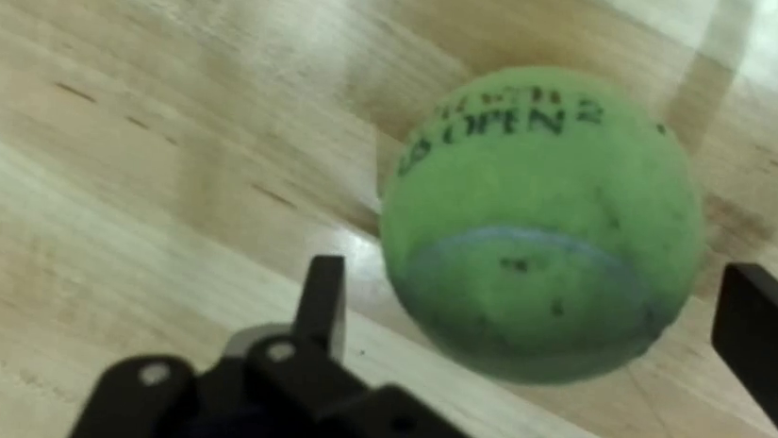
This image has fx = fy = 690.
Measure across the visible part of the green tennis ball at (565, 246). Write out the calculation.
Physical size ≈ 6.1 cm
Endpoints: (413, 132), (669, 325)
Size in pixels = √((669 − 413)² + (325 − 132)²) = 321 px
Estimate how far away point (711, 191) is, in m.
0.18
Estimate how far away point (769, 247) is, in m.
0.18
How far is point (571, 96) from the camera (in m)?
0.13
